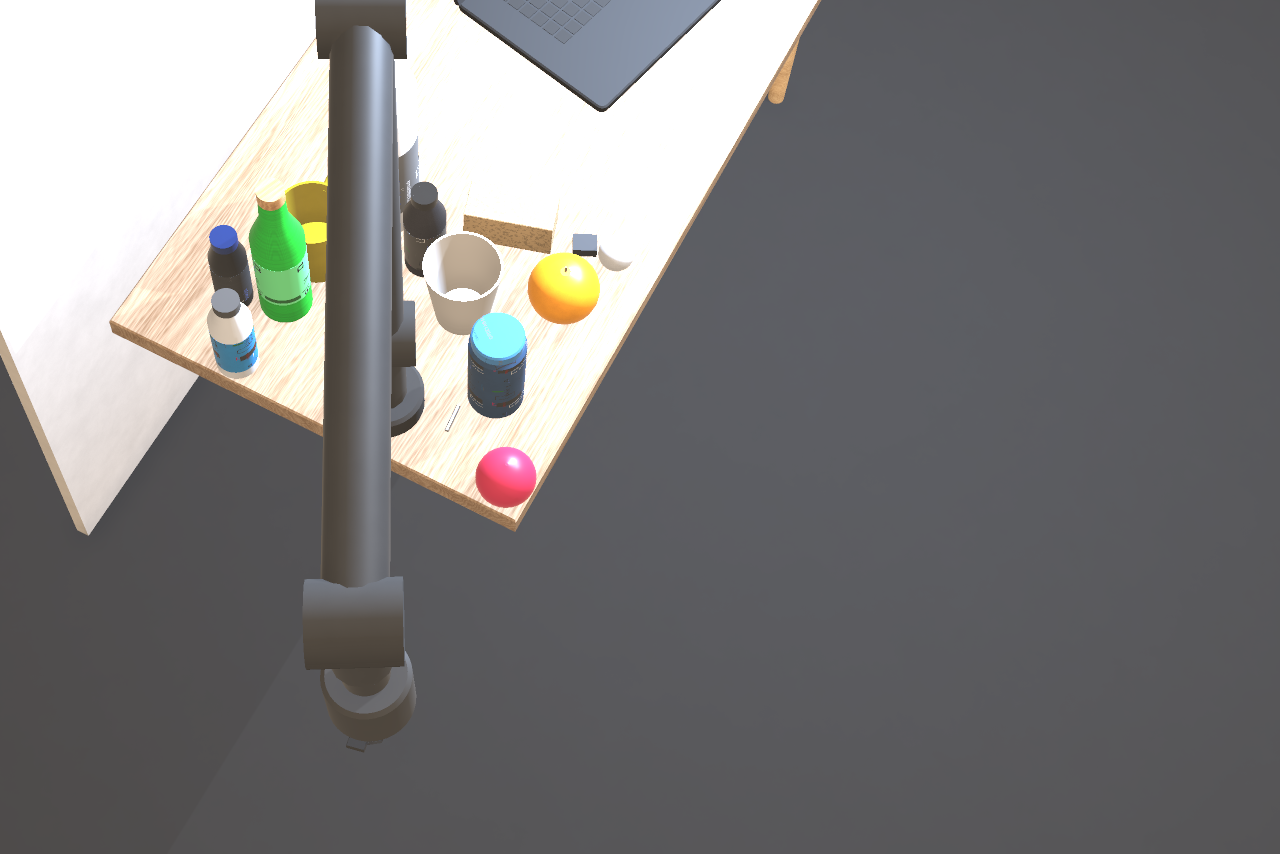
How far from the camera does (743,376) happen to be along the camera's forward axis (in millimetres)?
3159

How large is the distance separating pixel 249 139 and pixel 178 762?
0.974 meters

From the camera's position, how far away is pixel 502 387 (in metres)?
2.119

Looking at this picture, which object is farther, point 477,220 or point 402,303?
point 477,220

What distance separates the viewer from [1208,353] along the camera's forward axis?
10.681 feet

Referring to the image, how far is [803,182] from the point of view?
10.938ft

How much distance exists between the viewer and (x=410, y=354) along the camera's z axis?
2.022 m

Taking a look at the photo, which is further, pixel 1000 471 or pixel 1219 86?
pixel 1219 86

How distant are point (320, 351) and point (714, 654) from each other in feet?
3.201

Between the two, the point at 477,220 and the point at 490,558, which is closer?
the point at 477,220

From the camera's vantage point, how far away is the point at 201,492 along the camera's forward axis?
2.989 meters

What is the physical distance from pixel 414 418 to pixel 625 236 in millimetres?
352

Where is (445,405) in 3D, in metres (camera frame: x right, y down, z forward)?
(-0.219, -0.024, 2.194)

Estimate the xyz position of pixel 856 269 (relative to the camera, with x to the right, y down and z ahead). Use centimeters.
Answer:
(36.2, -26.4, 326.7)

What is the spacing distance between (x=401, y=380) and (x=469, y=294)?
190 millimetres

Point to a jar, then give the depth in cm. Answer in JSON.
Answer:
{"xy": [496, 365], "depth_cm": 208.0}

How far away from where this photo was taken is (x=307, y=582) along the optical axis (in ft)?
4.907

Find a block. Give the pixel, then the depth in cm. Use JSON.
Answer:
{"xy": [584, 245], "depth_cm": 228.5}

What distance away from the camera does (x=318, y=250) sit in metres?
2.185
